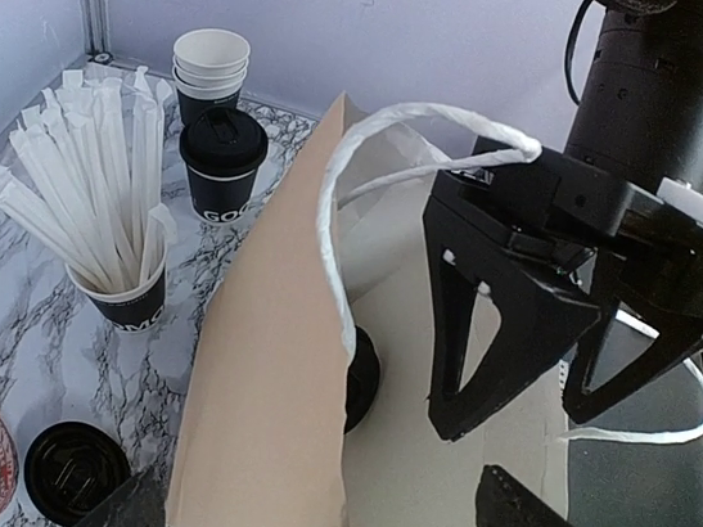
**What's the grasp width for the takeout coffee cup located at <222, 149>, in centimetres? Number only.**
8.0

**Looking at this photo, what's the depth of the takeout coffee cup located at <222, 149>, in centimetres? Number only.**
39.0

